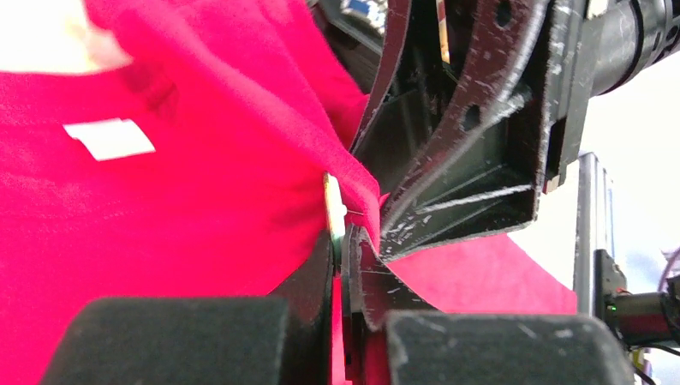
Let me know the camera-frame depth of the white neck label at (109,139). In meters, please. Along the camera's viewing axis, the white neck label at (109,139) is 0.184 m out.
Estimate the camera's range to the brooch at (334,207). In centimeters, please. From the lens, the brooch at (334,207) is about 13.5 cm away.
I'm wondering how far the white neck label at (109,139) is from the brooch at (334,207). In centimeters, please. Straight-line distance, the brooch at (334,207) to the white neck label at (109,139): 12.8 cm.
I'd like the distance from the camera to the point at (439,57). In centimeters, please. The point at (439,57) appears at a camera distance of 16.1 cm.
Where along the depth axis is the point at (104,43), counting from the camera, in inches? The point at (104,43) is at a depth of 7.5 in.
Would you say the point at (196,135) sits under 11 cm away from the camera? No
